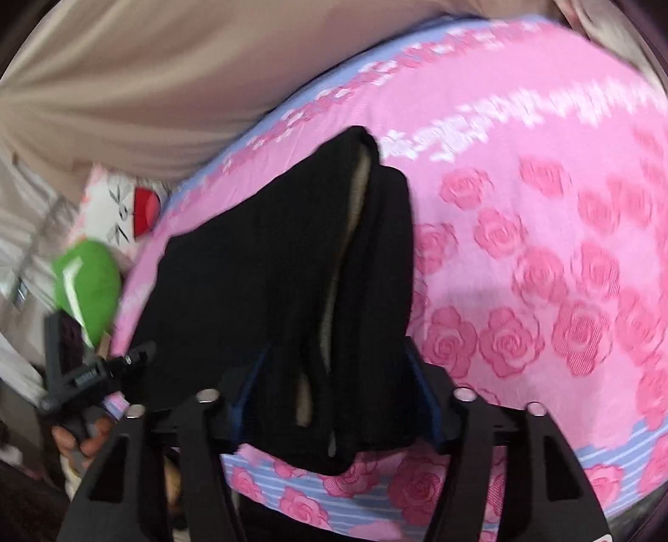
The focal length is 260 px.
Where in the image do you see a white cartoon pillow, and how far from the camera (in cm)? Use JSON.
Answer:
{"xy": [125, 207], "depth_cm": 64.5}

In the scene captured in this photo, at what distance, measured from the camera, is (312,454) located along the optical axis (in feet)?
0.300

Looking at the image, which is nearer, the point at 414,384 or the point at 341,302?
the point at 414,384

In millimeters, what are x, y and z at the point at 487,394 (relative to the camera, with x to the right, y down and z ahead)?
(65, 52, 89)

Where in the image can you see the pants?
[249, 270]

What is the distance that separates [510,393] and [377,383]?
0.059 meters

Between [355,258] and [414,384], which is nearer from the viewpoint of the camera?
[414,384]

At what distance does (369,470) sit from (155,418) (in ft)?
0.310

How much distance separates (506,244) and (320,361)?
112 mm

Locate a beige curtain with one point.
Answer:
(164,79)

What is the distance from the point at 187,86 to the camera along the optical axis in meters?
0.379

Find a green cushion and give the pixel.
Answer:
(88, 287)

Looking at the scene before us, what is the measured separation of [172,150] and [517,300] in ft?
2.653

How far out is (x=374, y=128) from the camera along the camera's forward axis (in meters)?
0.245

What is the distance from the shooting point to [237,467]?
0.433 feet

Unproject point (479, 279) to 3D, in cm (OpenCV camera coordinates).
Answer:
(7.3, 0.4, 11.8)

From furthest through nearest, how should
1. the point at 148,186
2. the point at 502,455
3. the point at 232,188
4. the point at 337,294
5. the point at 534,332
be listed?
the point at 148,186
the point at 232,188
the point at 337,294
the point at 534,332
the point at 502,455

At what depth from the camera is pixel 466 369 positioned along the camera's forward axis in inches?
3.95

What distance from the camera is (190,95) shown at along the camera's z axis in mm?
407

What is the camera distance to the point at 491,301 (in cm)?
10.9

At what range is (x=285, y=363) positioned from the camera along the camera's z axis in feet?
0.366
